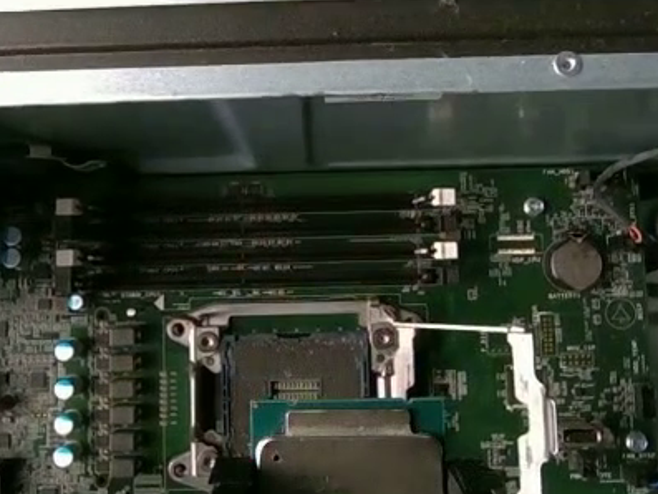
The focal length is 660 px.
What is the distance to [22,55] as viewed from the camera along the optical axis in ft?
0.397

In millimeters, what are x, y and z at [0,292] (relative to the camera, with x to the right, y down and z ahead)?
(-137, 19, 268)

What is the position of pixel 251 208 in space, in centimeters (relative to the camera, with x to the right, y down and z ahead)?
(-3.2, -1.6, 27.0)

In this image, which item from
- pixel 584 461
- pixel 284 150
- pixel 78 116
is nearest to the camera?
pixel 78 116

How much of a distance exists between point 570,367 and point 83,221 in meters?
0.205

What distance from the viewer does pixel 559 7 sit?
0.401ft

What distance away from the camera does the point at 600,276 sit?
0.883 ft

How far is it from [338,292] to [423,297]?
3.4 centimetres

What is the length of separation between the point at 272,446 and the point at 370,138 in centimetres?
11.1

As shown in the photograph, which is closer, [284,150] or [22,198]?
[284,150]

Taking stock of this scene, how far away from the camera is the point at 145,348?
0.267m

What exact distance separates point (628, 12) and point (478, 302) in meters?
0.162

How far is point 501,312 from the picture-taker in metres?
0.270

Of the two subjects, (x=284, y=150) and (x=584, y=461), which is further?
(x=584, y=461)

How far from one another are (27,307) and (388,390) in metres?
0.151

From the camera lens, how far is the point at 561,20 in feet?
0.401

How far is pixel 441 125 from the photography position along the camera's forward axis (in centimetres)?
19.8

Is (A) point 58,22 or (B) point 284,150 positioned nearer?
(A) point 58,22

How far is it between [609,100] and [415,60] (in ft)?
0.257

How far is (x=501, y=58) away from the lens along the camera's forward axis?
0.403 feet

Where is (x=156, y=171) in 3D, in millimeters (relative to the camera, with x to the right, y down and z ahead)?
(-72, -32, 270)

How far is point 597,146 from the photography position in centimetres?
23.9

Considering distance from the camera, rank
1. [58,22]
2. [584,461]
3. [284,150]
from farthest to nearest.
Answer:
1. [584,461]
2. [284,150]
3. [58,22]
